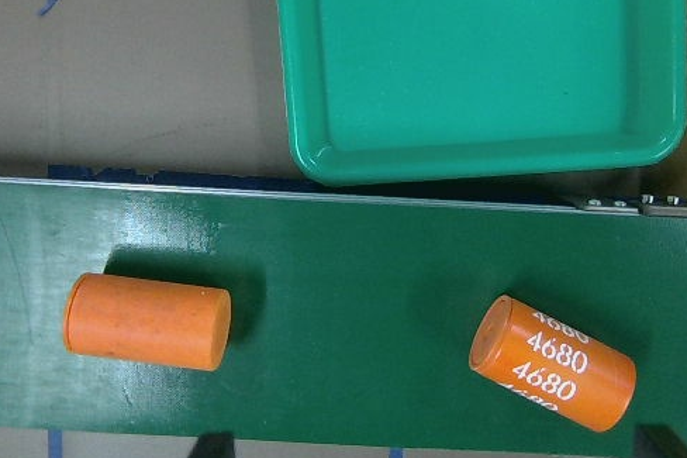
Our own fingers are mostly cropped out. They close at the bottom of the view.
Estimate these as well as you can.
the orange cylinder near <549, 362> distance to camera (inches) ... 14.4
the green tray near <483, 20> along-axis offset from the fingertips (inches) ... 11.2
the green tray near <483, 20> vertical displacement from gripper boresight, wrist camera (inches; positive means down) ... -5.9
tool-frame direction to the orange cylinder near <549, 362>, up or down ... down
